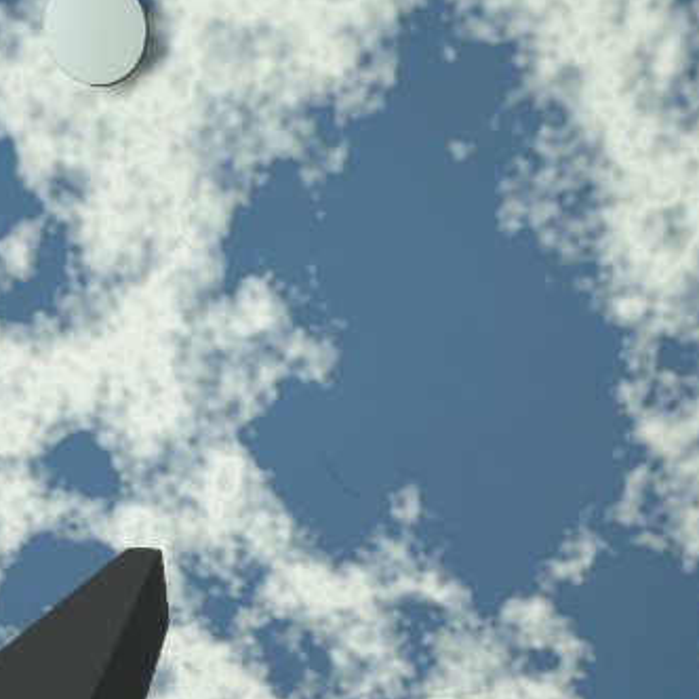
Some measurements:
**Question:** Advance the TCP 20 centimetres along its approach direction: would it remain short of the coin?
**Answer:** Nope.

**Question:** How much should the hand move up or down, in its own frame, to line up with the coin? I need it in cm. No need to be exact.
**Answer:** 8 centimetres up.

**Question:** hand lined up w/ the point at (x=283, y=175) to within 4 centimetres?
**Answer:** Nope.

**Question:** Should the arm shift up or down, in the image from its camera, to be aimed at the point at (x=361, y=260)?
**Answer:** Up.

